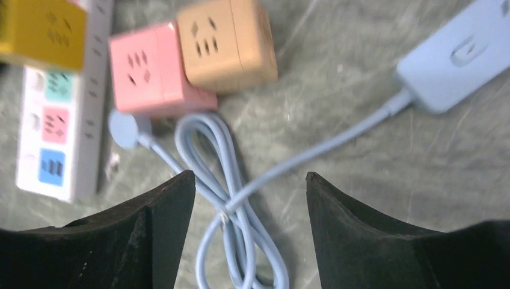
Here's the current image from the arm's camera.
Q: If the gripper moved sideways into the pink plug cube @ x=154, y=93, which side of the gripper, left or right, would trail behind the contact, as the camera sees it?
A: right
Q: Hit the pink plug cube @ x=154, y=93 from its right side, as seen in the image: would it move toward the picture's middle?
A: no
